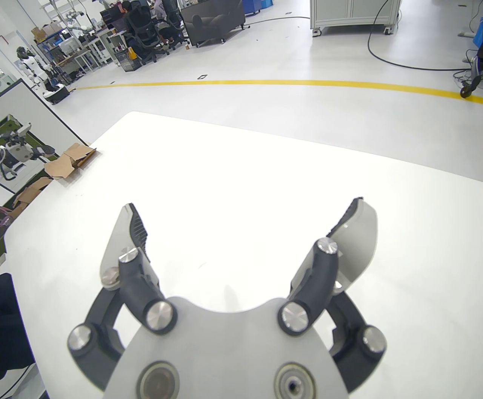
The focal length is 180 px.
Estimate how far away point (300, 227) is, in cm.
26.5
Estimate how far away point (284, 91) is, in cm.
165.4
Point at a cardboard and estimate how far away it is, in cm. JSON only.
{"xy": [73, 158], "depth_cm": 56.8}
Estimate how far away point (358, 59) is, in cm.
167.6
